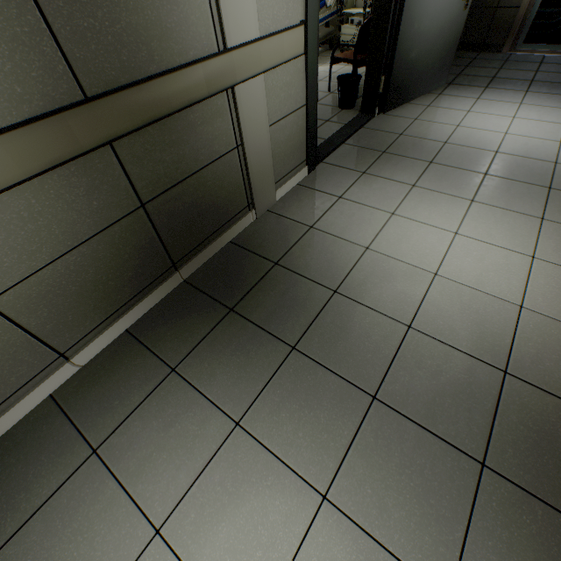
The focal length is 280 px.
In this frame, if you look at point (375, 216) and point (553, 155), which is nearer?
point (375, 216)

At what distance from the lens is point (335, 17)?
629cm

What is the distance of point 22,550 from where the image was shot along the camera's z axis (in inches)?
45.7

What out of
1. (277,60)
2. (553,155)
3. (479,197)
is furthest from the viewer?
(553,155)

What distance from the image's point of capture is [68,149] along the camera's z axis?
1.17m

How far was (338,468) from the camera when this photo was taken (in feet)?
4.12

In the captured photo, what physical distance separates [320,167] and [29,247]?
255cm

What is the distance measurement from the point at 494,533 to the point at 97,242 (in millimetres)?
2180

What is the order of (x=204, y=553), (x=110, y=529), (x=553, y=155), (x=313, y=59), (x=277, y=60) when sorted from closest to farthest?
(x=204, y=553), (x=110, y=529), (x=277, y=60), (x=313, y=59), (x=553, y=155)

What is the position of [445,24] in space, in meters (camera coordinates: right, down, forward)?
(2.05, -3.18, 3.49)

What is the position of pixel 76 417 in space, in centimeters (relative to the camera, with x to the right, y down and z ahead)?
(-108, 73, 149)

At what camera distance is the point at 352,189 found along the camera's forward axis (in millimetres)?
2672

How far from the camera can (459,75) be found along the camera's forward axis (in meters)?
4.53

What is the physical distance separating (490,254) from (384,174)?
1264mm

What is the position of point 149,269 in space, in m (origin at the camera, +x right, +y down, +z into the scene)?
(-0.85, -0.07, 1.82)

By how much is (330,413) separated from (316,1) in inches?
107

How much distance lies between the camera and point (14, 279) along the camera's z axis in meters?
1.25

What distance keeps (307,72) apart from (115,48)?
5.07 ft

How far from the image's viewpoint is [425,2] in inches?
121

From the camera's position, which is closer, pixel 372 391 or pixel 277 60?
pixel 372 391

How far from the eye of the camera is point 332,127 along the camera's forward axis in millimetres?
3625

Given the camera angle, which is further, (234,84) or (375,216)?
(375,216)

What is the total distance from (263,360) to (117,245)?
105 cm
